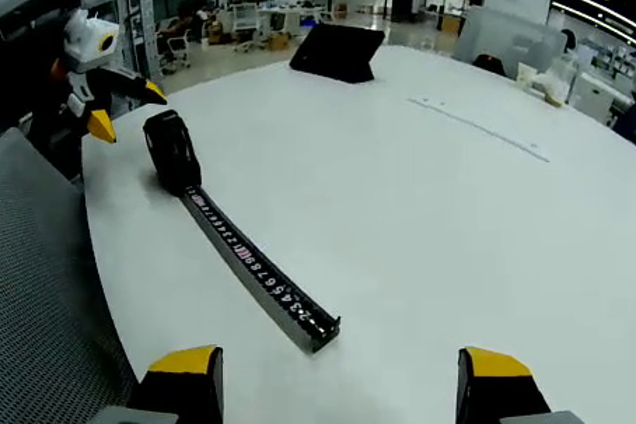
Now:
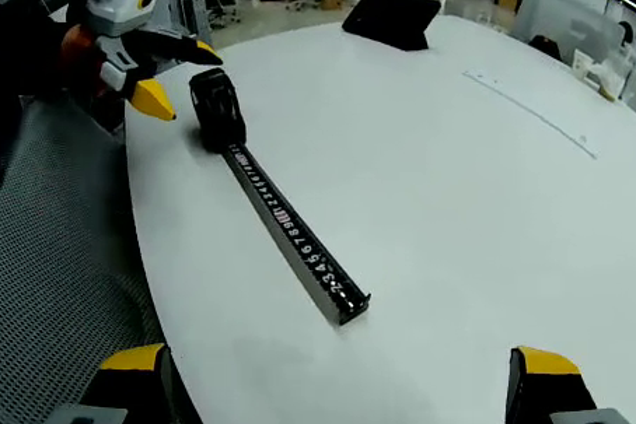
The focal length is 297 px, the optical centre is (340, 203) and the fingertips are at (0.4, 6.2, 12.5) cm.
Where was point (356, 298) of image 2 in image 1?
[326, 323]
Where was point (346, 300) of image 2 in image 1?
[316, 326]
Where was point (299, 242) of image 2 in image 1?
[262, 276]
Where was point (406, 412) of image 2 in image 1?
out of view
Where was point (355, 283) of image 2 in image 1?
[323, 309]
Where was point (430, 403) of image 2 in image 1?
[405, 418]
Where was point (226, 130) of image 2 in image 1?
[181, 172]
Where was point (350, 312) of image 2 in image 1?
[323, 338]
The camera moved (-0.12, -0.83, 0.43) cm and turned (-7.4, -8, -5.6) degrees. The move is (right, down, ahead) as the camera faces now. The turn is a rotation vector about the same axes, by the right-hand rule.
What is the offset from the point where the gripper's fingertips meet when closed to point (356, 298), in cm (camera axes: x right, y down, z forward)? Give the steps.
Same point in image 1: (326, 323)
Lens distortion: too large to triangulate
Depth by eye ≈ 19.6 cm
Right of the camera = (x - centre x) · depth / focal length = (356 - 340) · 19.6 / 297 = 1.1 cm
Down from the camera = (y - centre y) · depth / focal length = (298 - 203) · 19.6 / 297 = 6.3 cm
From the fingertips = (right, down, depth) - fingertips = (1.1, 6.3, 19.6) - (0.4, 6.2, 12.5) = (0.7, 0.1, 7.1) cm
If I closed now, would that point be between the fingertips? no
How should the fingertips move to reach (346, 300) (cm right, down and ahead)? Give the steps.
Same point in image 1: (316, 326)
Lens distortion: too large to triangulate
Depth by eye ≈ 19.6 cm
Right of the camera ≈ 0.4 cm
Down from the camera ≈ 6.6 cm
From the fingertips = (right, down, depth) - fingertips = (0.4, 6.6, 19.6) - (0.4, 6.2, 12.5) = (0.0, 0.4, 7.1) cm
If I closed now, would that point be between the fingertips? no
